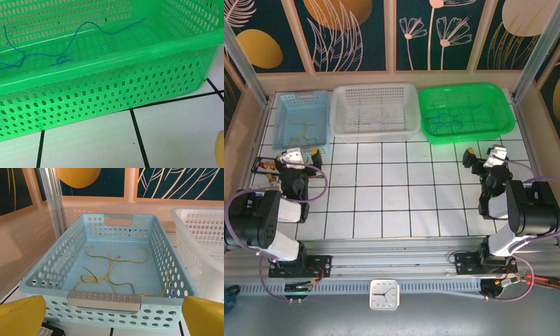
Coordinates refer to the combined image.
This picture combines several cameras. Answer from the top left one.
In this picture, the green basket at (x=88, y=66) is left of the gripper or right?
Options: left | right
left
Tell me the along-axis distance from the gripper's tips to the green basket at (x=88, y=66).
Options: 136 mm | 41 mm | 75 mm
75 mm
